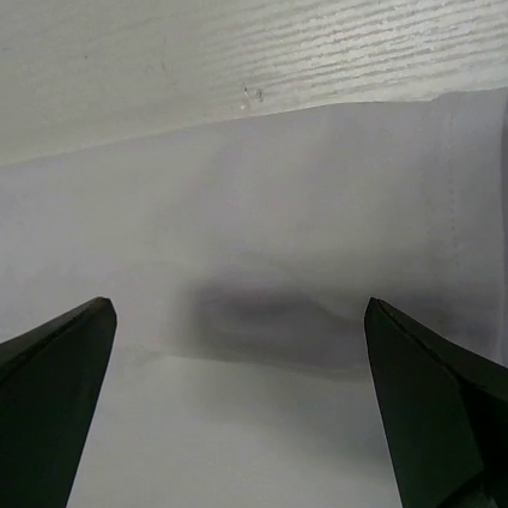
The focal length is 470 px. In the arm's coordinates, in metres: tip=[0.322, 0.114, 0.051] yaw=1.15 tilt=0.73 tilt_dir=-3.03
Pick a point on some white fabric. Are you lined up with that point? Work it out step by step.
White fabric: at (239, 241)
Where the gripper would land, going straight down: (283, 276)
Error right in the image: about -0.020 m
Error up in the image: about 0.012 m
Image right, in the arm's axes = (cos(yaw), sin(yaw)) = (cos(1.15), sin(1.15)) = (0.408, 0.913)
Image up, in the arm's axes = (-sin(yaw), cos(yaw)) = (-0.913, 0.408)
Move = error right * image right + error up * image up = -0.020 * (0.408, 0.913) + 0.012 * (-0.913, 0.408) = (-0.019, -0.013) m
Goal = tip + move = (0.322, 0.114) + (-0.019, -0.013) = (0.303, 0.101) m
Distance to move = sqrt((-0.019)^2 + (-0.013)^2) = 0.023 m
Lined up (within 0.02 m)? 0.023 >= 0.02, so no
